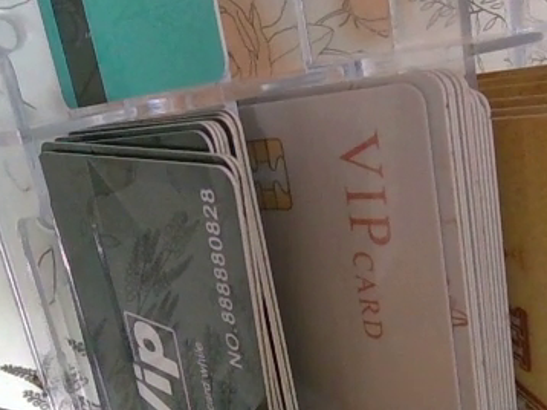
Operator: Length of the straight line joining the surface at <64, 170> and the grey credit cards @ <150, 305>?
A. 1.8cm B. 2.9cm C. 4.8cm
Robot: B
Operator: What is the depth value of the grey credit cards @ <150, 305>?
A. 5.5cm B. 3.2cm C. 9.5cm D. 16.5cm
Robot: C
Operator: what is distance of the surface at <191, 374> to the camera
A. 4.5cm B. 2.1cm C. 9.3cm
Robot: C
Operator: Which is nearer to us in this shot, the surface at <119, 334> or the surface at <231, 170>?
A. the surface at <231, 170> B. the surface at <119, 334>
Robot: A
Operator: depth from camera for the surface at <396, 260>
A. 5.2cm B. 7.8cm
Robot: B
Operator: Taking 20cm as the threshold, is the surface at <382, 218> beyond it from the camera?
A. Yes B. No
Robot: B
